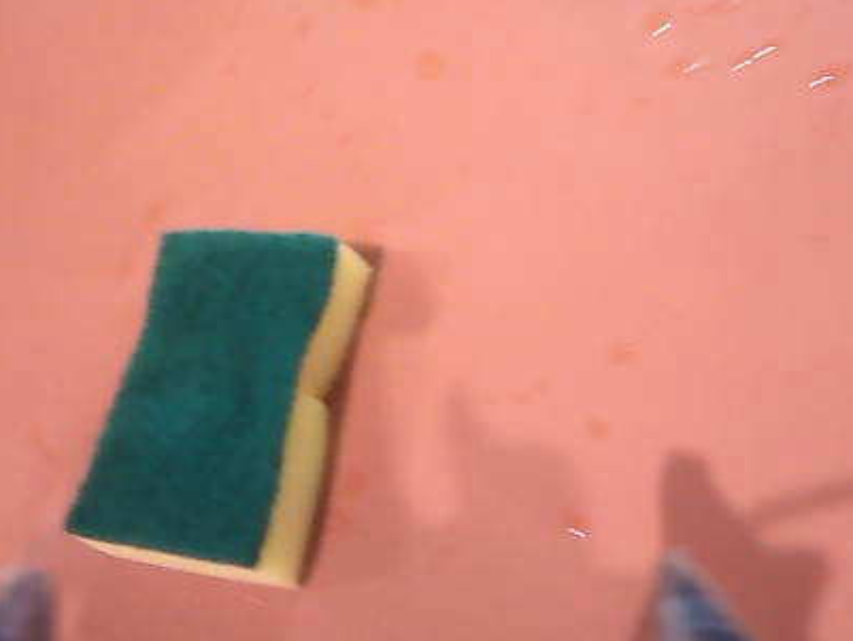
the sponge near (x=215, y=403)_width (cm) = 6.9
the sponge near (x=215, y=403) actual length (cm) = 10.4
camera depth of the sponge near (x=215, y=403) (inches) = 11.8
